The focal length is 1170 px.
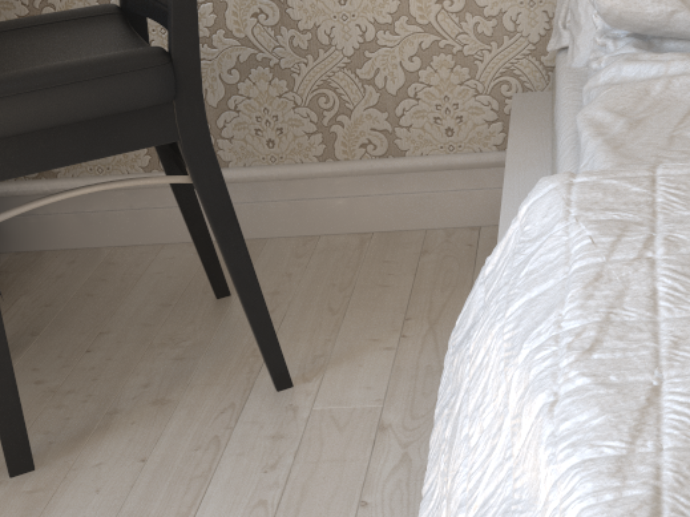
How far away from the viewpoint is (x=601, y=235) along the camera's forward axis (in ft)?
3.41

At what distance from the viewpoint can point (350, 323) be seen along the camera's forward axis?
6.95ft

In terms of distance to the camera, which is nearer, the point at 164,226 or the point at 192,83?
the point at 192,83

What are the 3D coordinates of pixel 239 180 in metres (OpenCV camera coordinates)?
(-0.22, -0.16, 2.46)

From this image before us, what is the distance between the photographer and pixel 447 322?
2073 mm

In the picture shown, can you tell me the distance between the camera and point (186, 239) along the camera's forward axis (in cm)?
254

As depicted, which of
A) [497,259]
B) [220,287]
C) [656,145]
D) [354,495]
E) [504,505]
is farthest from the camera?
[220,287]

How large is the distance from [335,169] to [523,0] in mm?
519

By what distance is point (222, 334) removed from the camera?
2150mm

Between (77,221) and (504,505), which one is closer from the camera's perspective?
(504,505)

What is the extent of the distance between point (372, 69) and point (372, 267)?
392mm

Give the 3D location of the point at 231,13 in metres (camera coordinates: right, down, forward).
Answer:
(-0.23, -0.49, 2.32)

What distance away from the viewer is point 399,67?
2.31 m

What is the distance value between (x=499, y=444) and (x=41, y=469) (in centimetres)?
105

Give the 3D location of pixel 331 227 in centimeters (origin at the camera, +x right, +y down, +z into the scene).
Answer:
(-3, -6, 248)

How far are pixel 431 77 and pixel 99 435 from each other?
3.02 ft

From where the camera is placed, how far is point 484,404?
3.43 ft

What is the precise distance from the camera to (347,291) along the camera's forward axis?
223 centimetres

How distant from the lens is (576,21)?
188 cm

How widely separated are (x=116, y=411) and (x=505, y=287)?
1016mm

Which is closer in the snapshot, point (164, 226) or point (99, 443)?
point (99, 443)

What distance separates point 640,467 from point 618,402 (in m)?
0.08

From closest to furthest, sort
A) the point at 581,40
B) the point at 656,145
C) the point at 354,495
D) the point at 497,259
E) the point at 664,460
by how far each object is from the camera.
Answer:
the point at 664,460 → the point at 497,259 → the point at 656,145 → the point at 354,495 → the point at 581,40
